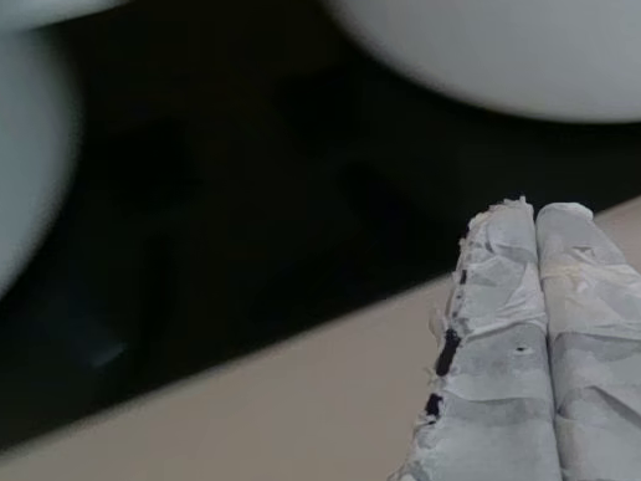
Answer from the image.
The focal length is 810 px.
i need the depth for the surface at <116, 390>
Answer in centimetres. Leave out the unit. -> 35.8
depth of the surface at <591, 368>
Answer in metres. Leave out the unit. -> 0.097
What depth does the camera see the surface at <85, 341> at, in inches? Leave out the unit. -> 14.8
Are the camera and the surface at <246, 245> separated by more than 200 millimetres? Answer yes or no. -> yes
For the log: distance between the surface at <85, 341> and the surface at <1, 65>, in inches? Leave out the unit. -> 4.8
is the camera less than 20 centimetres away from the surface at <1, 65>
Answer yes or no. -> no
